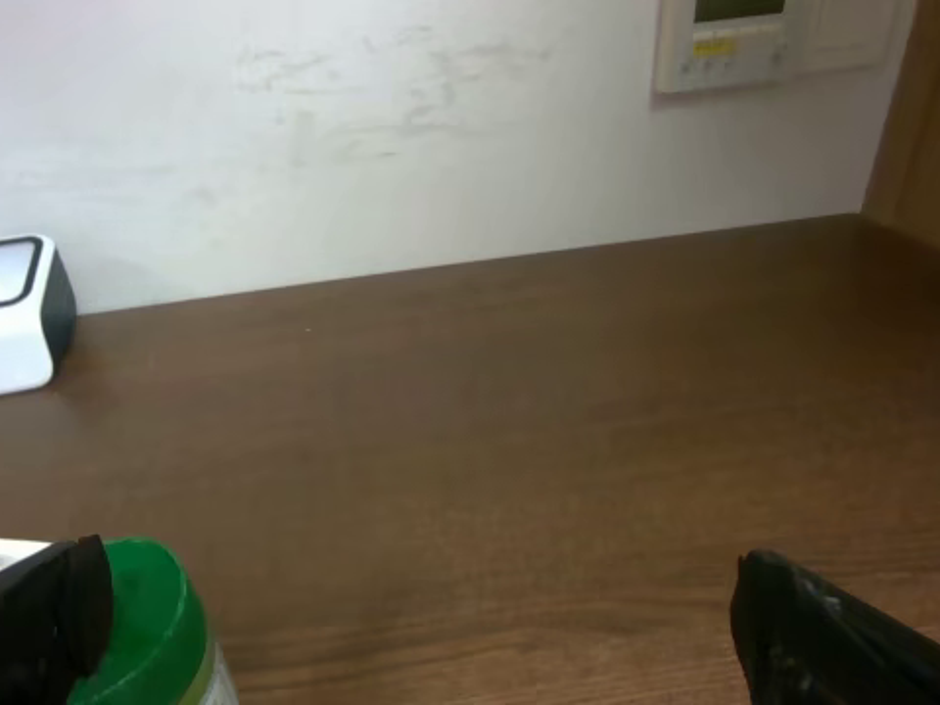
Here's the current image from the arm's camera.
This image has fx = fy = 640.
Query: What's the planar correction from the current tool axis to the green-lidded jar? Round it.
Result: 7 centimetres left and 9 centimetres down
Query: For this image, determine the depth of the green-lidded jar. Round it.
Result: 19 centimetres
